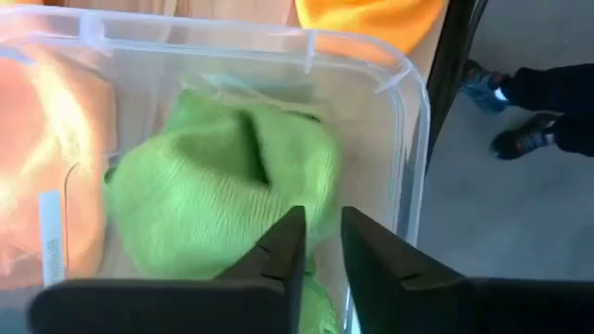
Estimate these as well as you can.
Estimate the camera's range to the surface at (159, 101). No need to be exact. 26 centimetres
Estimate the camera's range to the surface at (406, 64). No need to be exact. 26 centimetres
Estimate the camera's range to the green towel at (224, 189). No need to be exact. 16 centimetres
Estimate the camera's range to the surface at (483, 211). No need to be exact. 99 centimetres
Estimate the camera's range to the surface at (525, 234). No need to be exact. 100 centimetres
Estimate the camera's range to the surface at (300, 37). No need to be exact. 25 centimetres
